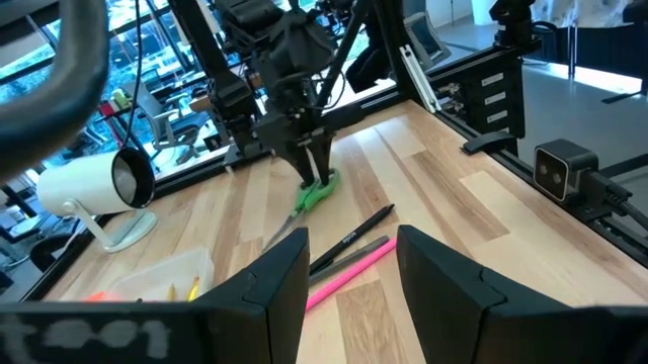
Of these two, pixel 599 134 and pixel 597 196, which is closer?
pixel 597 196

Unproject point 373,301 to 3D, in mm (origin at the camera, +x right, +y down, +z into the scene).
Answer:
(43, 107, 300)

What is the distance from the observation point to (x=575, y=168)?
27.9cm

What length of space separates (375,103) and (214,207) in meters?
0.389

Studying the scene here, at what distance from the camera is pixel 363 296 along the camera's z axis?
1.016 feet

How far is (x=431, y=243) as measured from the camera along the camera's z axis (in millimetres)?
89

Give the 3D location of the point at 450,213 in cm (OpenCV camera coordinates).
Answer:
(13.7, 3.1, 36.2)

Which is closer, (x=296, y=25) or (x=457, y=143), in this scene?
(x=296, y=25)

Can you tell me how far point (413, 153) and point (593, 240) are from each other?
0.269 m

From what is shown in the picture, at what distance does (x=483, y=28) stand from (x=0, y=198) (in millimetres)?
5549

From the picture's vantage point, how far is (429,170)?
45.0 cm

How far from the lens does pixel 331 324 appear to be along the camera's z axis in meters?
0.296

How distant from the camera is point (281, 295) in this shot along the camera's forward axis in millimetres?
66

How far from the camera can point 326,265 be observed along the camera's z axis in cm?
36.2

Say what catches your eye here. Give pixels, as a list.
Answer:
- blades (278, 232)

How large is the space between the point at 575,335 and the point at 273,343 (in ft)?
0.155

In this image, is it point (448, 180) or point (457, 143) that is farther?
point (457, 143)

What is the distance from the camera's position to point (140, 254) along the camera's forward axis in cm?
54.7
